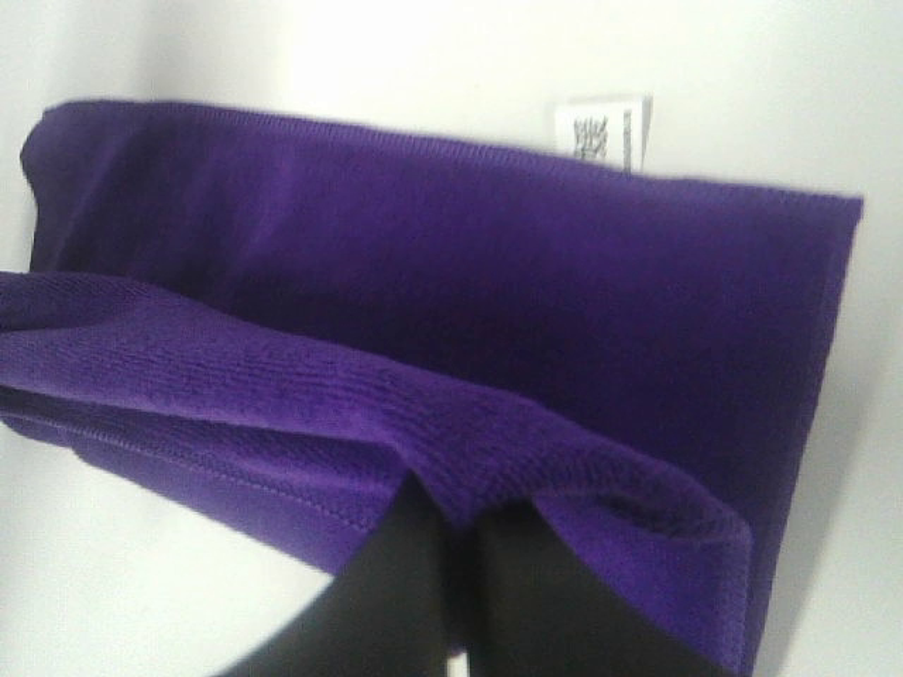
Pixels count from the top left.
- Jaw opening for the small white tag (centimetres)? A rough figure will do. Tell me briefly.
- I'd say 2 cm.
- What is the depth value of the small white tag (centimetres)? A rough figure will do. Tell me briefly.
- Looks like 20 cm.
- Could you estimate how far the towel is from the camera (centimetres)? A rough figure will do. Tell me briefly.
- It's roughly 22 cm from the lens.
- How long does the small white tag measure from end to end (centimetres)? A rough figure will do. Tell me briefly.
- Looks like 3 cm.
